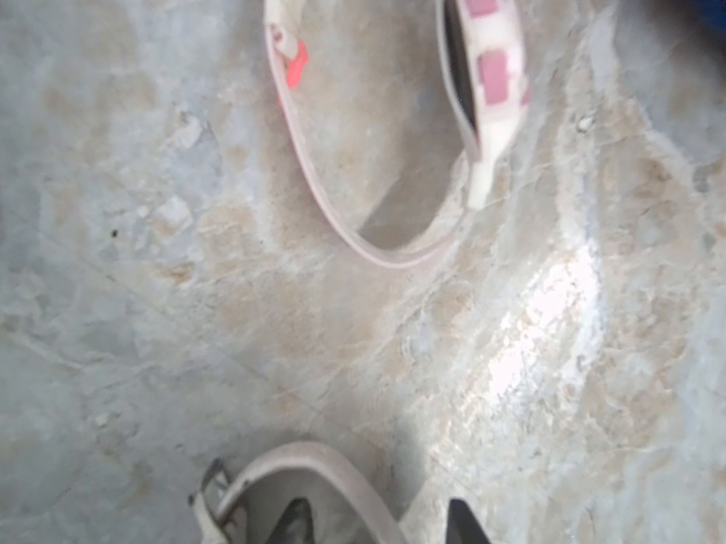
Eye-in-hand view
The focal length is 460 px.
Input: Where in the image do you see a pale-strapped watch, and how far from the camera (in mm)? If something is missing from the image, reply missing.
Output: <365, 504>, 101 mm
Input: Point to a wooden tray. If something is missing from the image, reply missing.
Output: missing
